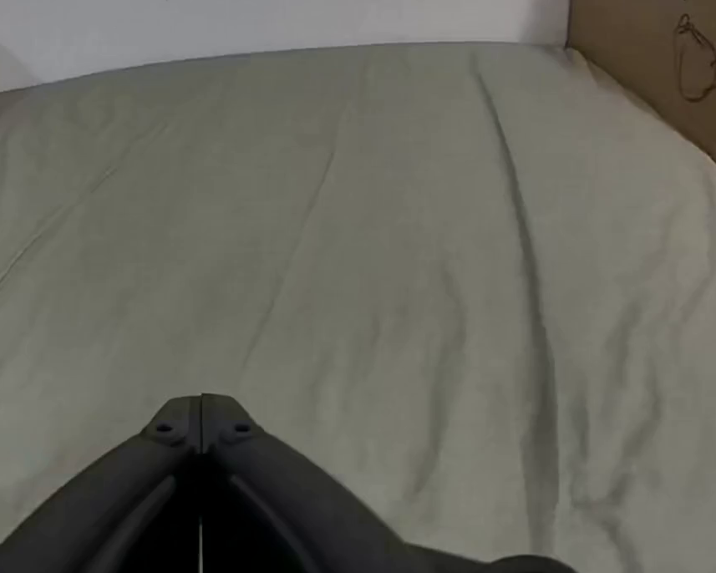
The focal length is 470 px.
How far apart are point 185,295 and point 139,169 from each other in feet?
0.836

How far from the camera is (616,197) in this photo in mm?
506

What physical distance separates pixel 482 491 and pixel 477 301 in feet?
0.521

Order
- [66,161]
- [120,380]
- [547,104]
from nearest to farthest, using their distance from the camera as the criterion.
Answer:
1. [120,380]
2. [66,161]
3. [547,104]

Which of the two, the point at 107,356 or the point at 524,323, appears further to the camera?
the point at 524,323

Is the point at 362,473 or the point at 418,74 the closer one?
the point at 362,473

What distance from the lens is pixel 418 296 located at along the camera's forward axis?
39.1cm

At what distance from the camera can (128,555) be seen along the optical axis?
0.207 ft

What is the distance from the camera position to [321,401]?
12.50 inches

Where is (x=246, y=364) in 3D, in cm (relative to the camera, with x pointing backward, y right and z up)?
(-33.4, -7.7, -5.7)

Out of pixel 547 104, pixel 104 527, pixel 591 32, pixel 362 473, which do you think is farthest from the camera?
pixel 591 32

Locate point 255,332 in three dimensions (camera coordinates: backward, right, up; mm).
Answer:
(-356, -77, -36)

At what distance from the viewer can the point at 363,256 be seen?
1.399 ft

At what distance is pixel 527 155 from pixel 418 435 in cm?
40.3

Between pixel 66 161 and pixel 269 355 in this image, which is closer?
pixel 269 355

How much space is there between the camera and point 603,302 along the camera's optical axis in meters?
0.389

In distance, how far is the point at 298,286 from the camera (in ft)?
1.298

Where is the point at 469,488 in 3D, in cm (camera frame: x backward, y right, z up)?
(-27.6, 7.3, -12.1)

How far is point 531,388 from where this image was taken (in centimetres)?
32.9

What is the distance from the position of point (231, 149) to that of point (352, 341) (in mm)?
343

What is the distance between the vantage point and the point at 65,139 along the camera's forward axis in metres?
0.616

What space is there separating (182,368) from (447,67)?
0.729 m

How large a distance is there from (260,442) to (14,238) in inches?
19.45
